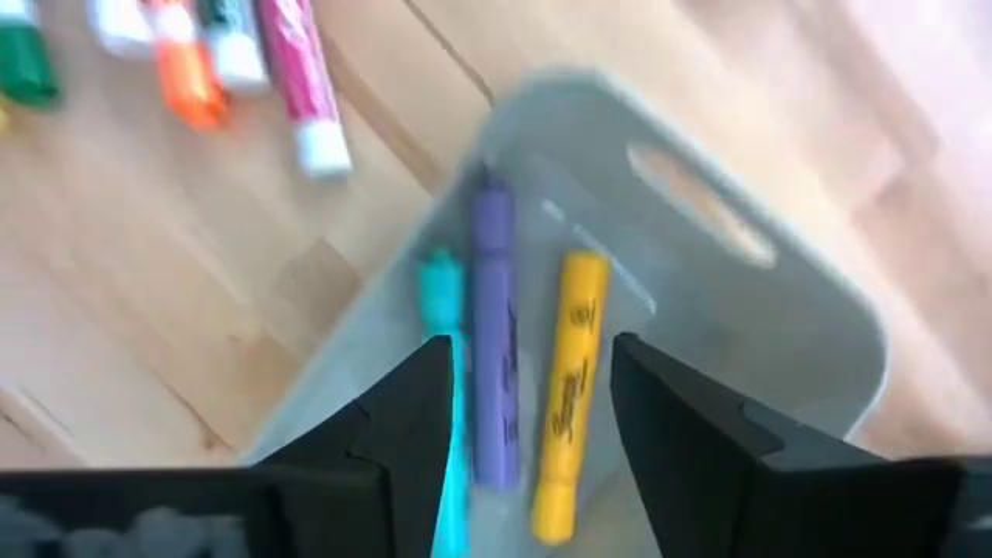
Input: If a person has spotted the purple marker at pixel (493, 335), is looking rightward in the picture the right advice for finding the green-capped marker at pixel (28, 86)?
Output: no
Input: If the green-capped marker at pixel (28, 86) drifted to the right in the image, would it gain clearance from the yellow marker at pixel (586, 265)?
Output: no
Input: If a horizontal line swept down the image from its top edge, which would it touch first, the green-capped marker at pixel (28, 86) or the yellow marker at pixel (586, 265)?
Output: the green-capped marker
